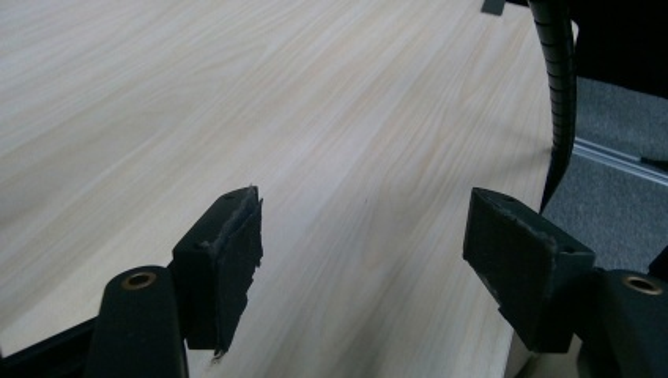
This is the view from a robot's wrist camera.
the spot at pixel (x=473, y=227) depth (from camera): 10 cm
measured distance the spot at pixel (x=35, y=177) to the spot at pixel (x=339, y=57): 22 cm
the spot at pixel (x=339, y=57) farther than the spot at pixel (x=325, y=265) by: 12 cm
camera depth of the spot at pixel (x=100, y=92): 25 cm
